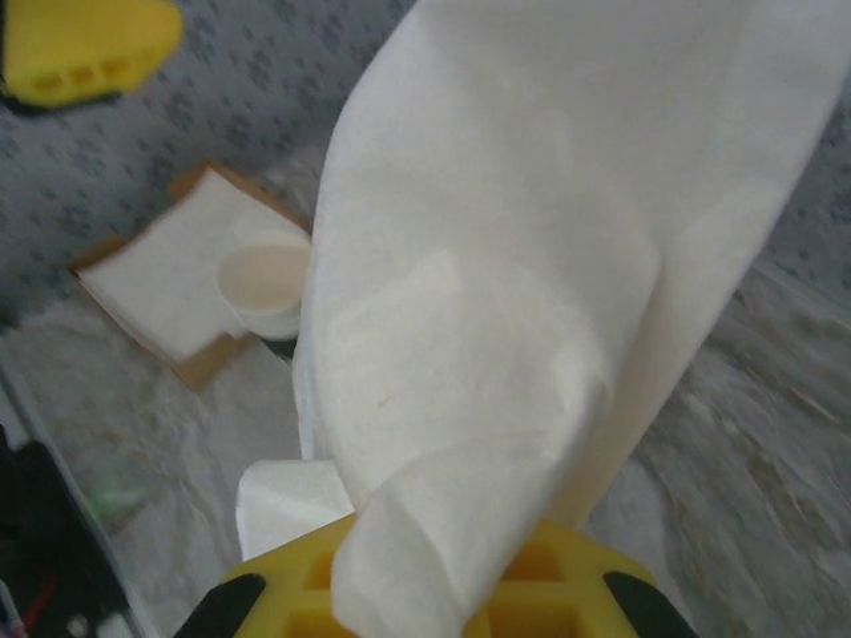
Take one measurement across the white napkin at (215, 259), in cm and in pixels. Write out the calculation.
Physical span ≈ 20.8 cm
Edge pixels: (128, 330), (275, 212)
Apparent span = sqrt((275 - 128)^2 + (330 - 212)^2) = 189 px
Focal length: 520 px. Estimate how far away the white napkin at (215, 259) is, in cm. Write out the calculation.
Depth = focal length * physical span / apparent span = 520 * 20.8 / 189 = 57.2 cm
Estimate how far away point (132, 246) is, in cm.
60.3
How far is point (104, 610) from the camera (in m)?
0.437
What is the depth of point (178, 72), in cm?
59.6
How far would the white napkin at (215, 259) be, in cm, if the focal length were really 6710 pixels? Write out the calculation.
Depth = focal length * physical span / apparent span = 6710 * 20.8 / 189 = 738.5 cm
